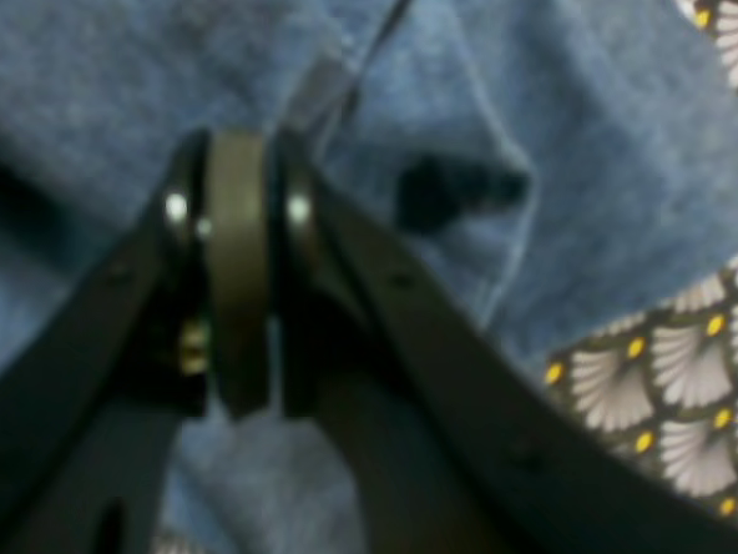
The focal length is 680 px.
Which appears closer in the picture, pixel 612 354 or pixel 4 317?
pixel 4 317

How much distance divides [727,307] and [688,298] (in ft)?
0.05

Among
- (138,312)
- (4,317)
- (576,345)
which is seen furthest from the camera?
(576,345)

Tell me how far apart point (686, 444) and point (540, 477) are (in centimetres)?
18.1

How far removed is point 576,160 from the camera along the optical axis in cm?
14.2

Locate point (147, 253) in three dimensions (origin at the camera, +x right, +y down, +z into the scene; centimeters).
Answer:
(-2.9, -0.3, 8.7)

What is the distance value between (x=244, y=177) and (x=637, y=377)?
0.15 m

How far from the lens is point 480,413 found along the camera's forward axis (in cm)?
6.6

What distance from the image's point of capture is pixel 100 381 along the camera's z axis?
0.07 meters

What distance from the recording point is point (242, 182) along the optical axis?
91 millimetres

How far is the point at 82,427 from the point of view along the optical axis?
0.06 metres

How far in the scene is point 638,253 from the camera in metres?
0.15

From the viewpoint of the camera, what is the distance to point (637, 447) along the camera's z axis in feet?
0.70

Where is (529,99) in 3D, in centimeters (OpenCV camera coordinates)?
(3.0, -3.4, 13.4)

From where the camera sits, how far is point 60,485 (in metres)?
0.06

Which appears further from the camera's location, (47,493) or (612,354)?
(612,354)

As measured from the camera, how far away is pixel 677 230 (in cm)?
14.7

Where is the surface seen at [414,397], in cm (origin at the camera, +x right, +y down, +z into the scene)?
(0.4, 1.2, 7.0)

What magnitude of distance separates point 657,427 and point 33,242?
0.587 ft

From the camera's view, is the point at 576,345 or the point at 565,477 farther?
the point at 576,345

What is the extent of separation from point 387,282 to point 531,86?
0.224 ft

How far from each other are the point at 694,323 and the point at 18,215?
0.605ft

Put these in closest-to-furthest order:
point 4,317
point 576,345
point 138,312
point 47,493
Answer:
point 47,493 < point 138,312 < point 4,317 < point 576,345
